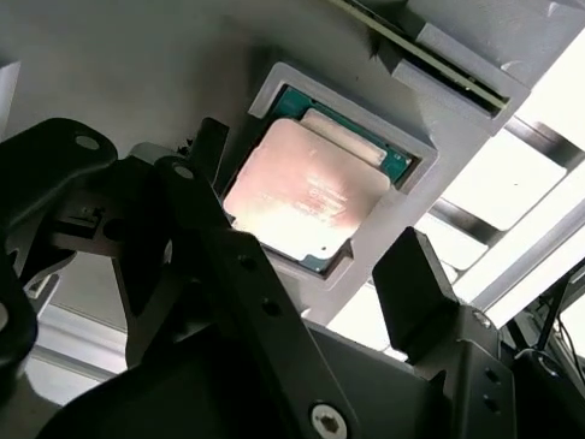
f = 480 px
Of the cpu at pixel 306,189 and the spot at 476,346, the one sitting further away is the cpu at pixel 306,189.
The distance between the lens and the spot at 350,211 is 15.3 cm.
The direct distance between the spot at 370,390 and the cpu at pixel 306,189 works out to 7.8 cm.
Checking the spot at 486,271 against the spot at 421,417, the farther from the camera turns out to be the spot at 486,271.
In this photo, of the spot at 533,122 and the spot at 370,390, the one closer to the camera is the spot at 370,390.
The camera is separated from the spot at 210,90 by 14.6 cm.
